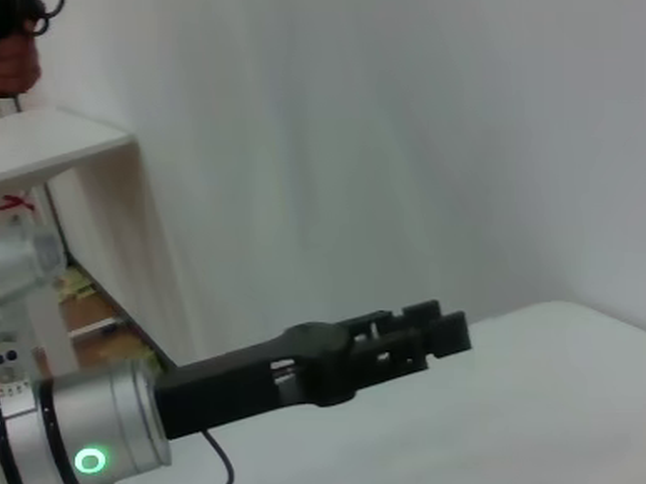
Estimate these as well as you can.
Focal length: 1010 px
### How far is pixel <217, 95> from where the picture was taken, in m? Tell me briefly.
Pixel <217, 95> is at a depth of 1.414 m.

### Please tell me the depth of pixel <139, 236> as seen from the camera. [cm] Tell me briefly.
The distance from the camera to pixel <139, 236> is 212.1 cm.

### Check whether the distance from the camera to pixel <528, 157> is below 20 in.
No.

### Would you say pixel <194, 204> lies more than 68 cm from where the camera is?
Yes.

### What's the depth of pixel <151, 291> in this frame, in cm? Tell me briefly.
In camera coordinates, pixel <151, 291> has a depth of 218.3 cm.

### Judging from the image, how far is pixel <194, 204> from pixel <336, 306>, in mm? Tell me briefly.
The distance separating pixel <194, 204> and pixel <336, 306> is roughly 498 mm.

